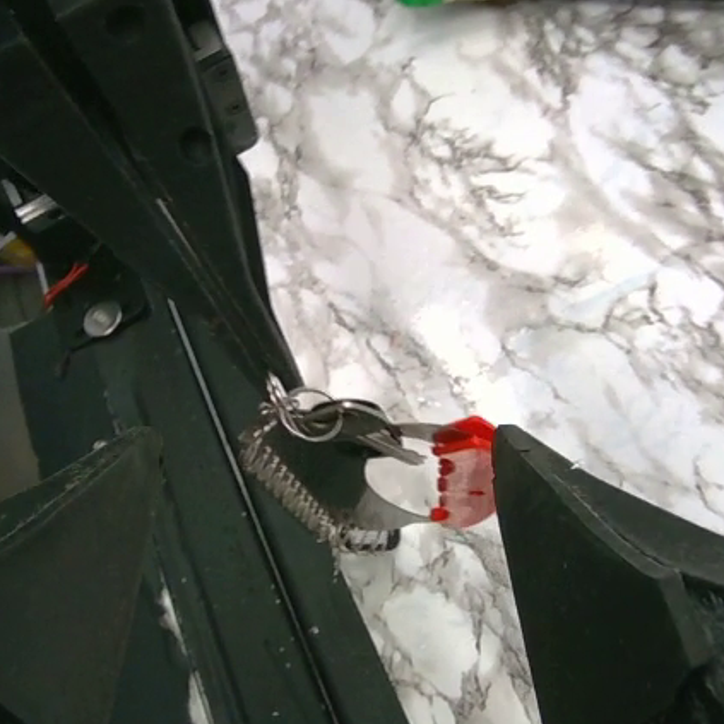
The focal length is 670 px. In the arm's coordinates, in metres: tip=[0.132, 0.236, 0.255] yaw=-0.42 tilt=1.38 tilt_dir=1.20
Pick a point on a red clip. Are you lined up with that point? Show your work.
Red clip: pixel (466, 442)
Spot straight below the gripper: (447, 601)
Gap right in the image ≈ 0.027 m
Gap up in the image ≈ 0.024 m
Image right, in the arm's axes = (cos(yaw), sin(yaw)) = (cos(-0.42), sin(-0.42)) = (0.913, -0.408)
Image up, in the arm's axes = (-sin(yaw), cos(yaw)) = (0.408, 0.913)
Move = gap right × image right + gap up × image up = 0.027 × (0.913, -0.408) + 0.024 × (0.408, 0.913) = (0.034, 0.011) m
Goal = tip + move = (0.132, 0.236) + (0.034, 0.011) = (0.166, 0.247) m
Distance to move = √(0.034² + 0.011²) = 0.036 m
Lined up (within 0.02 m)? 0.036 ≥ 0.02, so no
